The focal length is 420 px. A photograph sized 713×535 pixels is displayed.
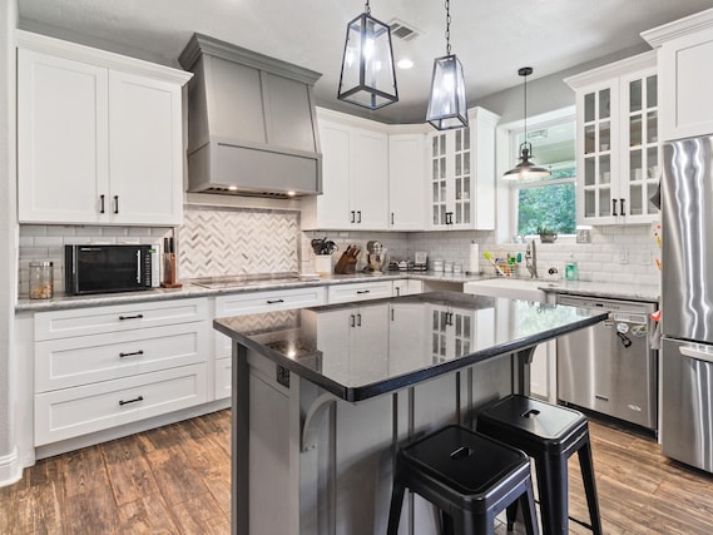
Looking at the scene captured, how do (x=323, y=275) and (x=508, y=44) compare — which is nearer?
(x=508, y=44)

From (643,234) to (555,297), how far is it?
0.88 meters

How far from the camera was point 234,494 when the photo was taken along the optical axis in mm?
1566

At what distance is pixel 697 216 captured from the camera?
2152mm

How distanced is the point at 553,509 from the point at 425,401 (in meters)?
0.54

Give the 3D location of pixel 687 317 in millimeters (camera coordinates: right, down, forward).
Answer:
(1805, 273, 2225)

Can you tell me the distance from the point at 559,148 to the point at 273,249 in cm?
288

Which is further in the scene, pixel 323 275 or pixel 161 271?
pixel 323 275

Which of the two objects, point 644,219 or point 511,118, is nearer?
point 644,219

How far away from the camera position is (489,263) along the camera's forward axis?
13.9ft

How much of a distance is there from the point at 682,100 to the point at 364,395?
258 cm

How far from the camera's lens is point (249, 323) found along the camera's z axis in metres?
1.49

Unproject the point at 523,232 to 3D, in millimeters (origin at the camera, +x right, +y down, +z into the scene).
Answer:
(1701, -358, 4213)

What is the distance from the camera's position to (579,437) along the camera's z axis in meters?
1.48

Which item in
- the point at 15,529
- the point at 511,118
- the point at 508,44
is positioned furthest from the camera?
the point at 511,118

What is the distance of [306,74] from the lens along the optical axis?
3690 millimetres

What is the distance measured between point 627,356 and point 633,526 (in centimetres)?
117

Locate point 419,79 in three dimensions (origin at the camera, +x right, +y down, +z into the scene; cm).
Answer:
(58, -173, 383)

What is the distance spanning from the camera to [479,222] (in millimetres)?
4088

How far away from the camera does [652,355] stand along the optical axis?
2582mm

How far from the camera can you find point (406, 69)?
11.8 feet

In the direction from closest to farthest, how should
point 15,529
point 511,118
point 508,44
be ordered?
1. point 15,529
2. point 508,44
3. point 511,118

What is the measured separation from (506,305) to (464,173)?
2577mm
